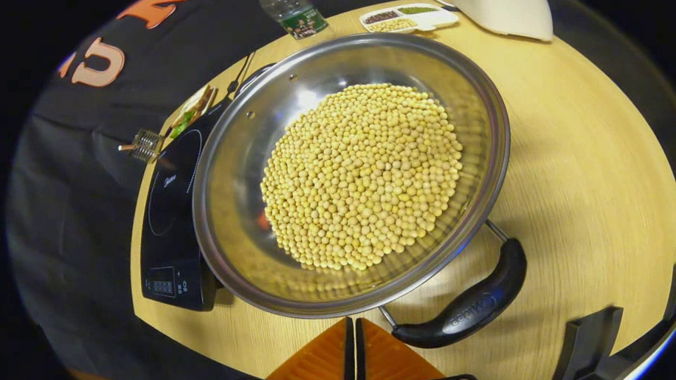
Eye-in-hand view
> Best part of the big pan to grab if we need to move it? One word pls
Handle
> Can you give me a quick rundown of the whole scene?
A big shiny metal pan full of round yellow beans sits on a light wood table, with a black cooktop to its left. Behind it are a bottle and a white divided dish holding small portions of different beans or grains. Dark cloth with orange letters is visible at the upper left.
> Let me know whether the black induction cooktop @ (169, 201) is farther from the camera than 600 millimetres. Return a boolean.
False
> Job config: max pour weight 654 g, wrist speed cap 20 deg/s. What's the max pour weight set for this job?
The max pour weight is 654 g.
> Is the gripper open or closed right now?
Closed, or very nearly
